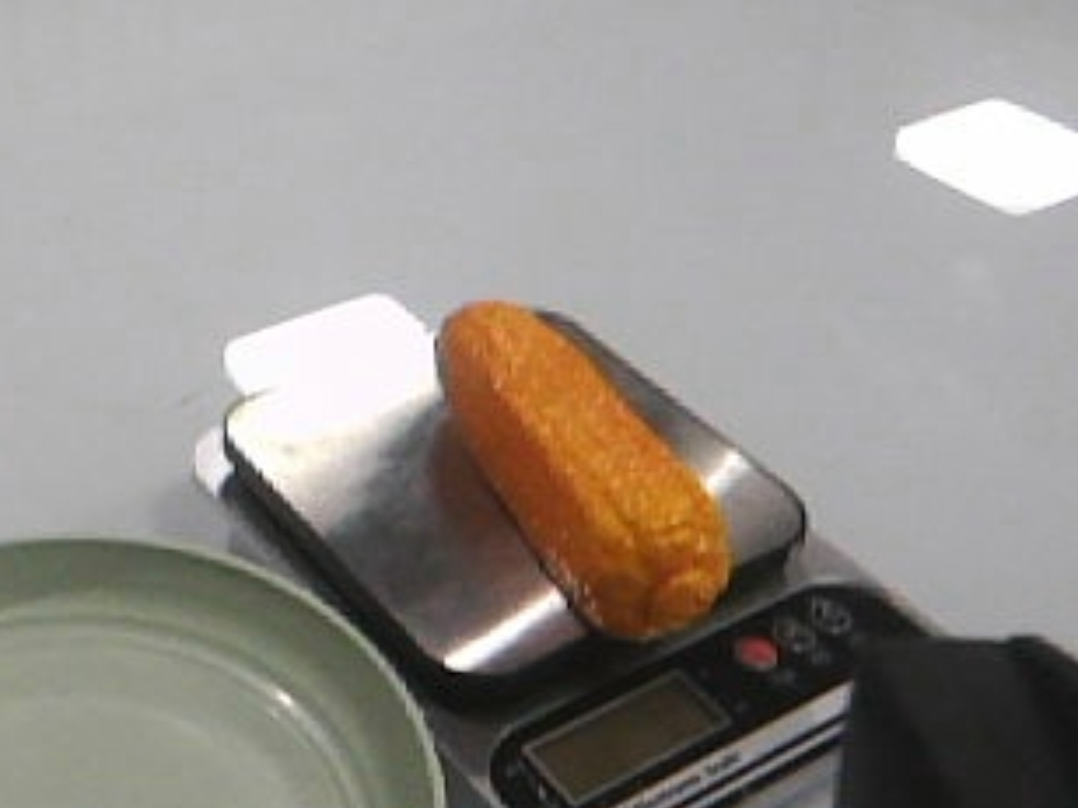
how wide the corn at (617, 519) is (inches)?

1.7 in

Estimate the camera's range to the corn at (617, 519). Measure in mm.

439 mm

